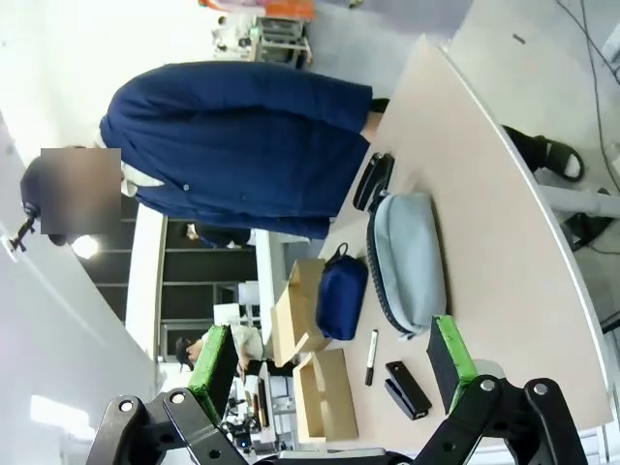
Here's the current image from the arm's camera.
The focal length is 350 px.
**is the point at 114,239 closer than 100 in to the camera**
no

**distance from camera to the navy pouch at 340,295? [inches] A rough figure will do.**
I'd estimate 31 in.

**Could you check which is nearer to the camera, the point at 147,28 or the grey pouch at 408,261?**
The grey pouch at 408,261.

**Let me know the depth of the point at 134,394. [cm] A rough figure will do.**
The point at 134,394 sits about 429 cm away.

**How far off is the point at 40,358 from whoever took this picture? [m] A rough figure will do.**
It's 2.06 m away.

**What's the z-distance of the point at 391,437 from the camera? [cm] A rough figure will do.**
It's about 62 cm away.

